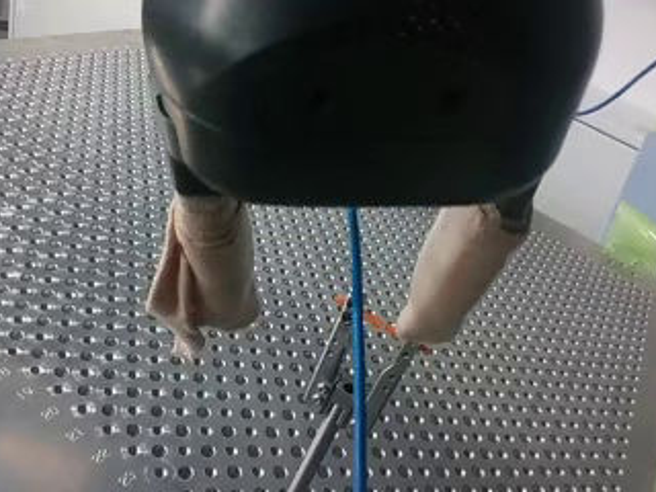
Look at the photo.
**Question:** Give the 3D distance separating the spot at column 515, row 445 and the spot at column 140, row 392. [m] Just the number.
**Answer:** 0.269

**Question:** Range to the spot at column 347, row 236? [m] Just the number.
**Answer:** 0.624

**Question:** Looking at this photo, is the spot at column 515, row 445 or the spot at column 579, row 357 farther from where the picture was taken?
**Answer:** spot at column 579, row 357

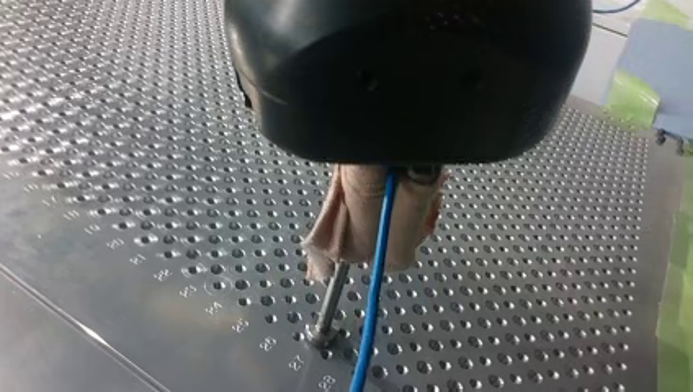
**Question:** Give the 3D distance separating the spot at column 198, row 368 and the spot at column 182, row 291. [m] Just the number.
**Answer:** 0.055

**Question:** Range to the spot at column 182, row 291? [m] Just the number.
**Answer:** 0.296

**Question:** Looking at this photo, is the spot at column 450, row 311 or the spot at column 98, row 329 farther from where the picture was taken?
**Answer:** spot at column 450, row 311

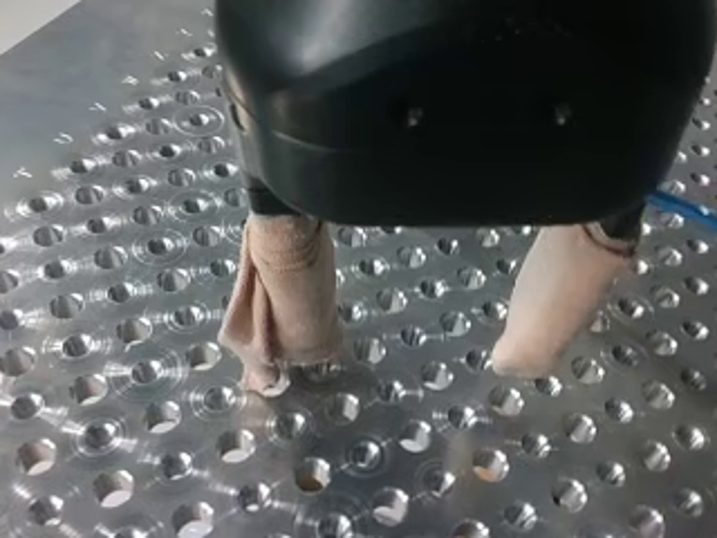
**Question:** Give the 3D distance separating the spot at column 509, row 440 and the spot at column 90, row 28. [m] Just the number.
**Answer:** 0.231

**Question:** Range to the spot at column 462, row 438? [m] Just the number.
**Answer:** 0.174

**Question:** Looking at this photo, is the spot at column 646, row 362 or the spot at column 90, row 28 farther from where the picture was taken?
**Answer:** spot at column 90, row 28

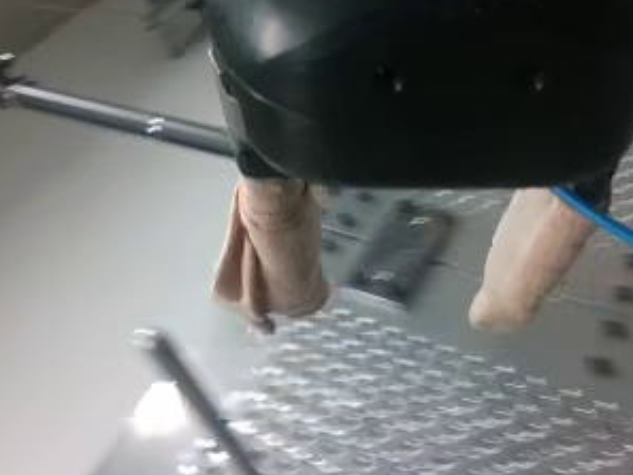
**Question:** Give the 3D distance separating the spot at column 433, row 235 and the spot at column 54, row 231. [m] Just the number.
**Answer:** 1.472

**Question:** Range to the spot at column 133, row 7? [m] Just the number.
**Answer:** 2.504

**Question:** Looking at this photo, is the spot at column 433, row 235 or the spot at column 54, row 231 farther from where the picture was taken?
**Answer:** spot at column 54, row 231

